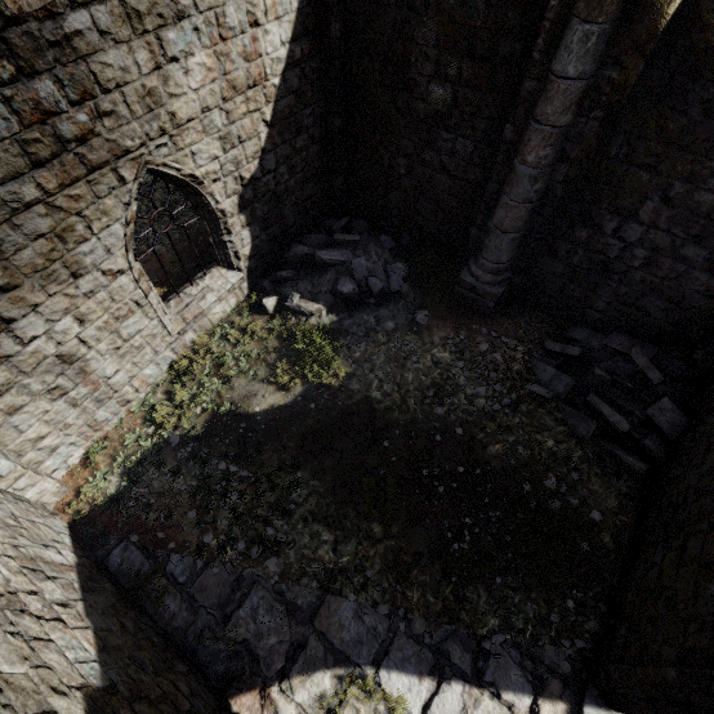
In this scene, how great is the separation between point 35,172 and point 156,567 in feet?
19.7

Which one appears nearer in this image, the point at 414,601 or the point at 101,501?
the point at 414,601

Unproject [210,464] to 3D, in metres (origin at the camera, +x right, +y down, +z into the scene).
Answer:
(-2.71, 1.97, 7.81)

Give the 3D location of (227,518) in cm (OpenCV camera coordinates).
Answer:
(-223, 277, 731)

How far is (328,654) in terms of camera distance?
6345 millimetres

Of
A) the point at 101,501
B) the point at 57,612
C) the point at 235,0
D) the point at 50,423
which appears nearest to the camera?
the point at 57,612

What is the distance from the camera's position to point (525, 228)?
7.69 m

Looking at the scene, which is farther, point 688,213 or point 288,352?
point 288,352

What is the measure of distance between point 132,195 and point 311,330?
13.4ft

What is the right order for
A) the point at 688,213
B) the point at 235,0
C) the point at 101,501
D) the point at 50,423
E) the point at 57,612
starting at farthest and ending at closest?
the point at 101,501, the point at 50,423, the point at 688,213, the point at 235,0, the point at 57,612

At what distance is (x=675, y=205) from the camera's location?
21.0 ft

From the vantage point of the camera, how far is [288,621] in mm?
6573

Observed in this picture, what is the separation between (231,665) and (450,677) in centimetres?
320

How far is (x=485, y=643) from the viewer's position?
640 centimetres

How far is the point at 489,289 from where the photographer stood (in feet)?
28.6

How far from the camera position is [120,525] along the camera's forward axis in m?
7.32

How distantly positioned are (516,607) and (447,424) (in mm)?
3108

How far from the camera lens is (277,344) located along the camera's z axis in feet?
29.8

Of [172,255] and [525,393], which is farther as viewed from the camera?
[172,255]

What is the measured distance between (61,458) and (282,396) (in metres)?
3.98

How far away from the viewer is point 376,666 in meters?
6.26

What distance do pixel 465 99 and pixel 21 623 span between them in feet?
30.1

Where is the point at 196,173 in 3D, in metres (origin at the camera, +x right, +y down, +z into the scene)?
(-2.69, -3.10, 6.85)
